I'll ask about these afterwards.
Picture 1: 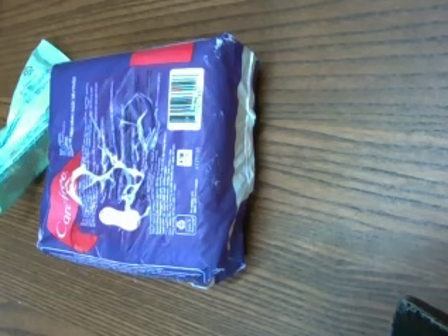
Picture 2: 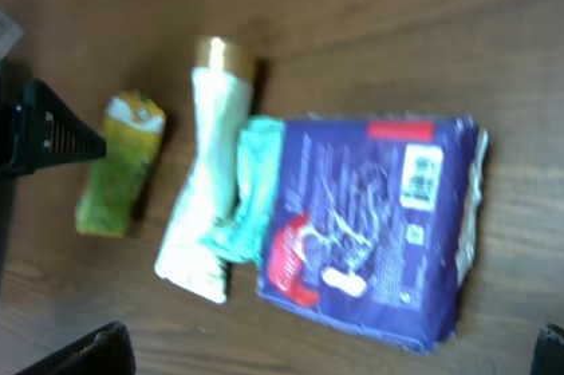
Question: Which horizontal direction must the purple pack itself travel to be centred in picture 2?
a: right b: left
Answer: b: left

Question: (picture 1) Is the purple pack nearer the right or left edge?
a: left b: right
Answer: a: left

